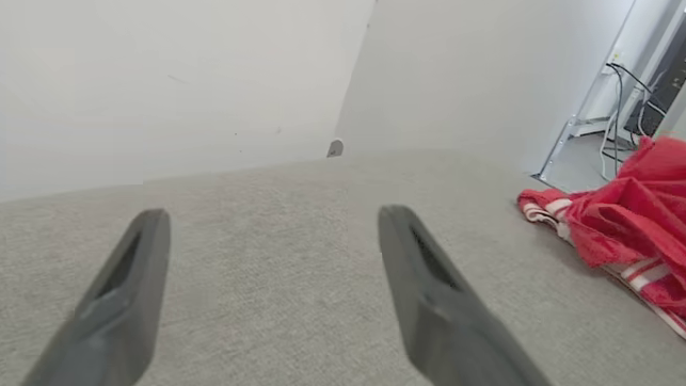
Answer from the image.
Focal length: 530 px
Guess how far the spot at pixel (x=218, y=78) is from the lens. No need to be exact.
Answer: 54cm
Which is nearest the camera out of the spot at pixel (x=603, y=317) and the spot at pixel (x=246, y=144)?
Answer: the spot at pixel (x=603, y=317)
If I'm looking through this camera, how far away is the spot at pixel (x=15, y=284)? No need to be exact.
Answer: 23cm
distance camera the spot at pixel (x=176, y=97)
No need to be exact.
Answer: 51cm
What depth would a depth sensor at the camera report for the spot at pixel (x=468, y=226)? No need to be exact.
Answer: 41cm
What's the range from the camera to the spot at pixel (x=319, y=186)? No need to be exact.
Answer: 40cm
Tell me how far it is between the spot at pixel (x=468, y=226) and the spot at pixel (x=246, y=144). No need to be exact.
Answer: 31cm
